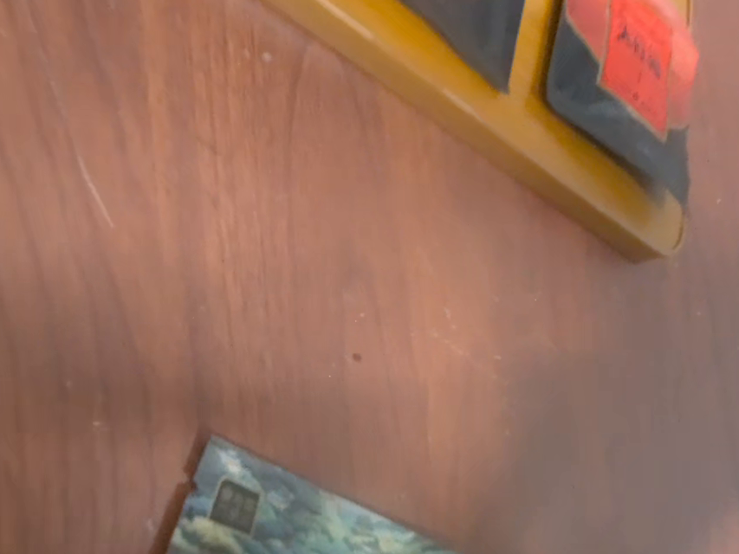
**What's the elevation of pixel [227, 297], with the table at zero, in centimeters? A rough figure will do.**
Its height is 0 cm.

